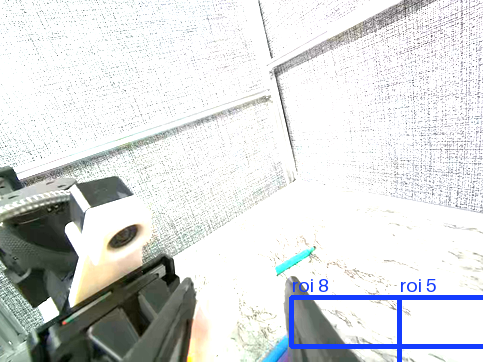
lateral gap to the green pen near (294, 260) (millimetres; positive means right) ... +122
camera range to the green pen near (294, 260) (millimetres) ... 476
